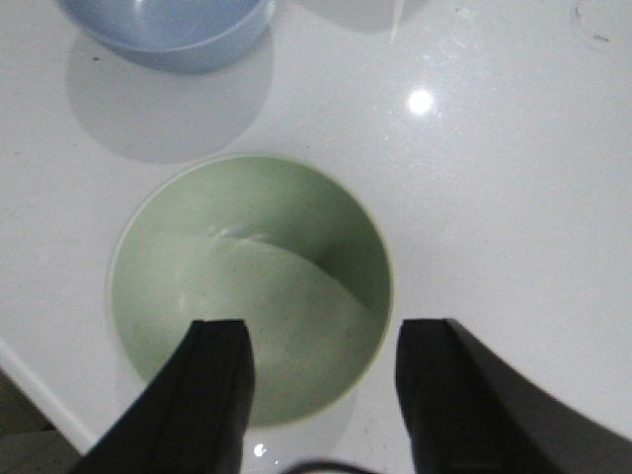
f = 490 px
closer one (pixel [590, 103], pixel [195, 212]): Pixel [195, 212].
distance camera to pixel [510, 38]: 33.2 cm.
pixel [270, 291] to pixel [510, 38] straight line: 23.5 cm.
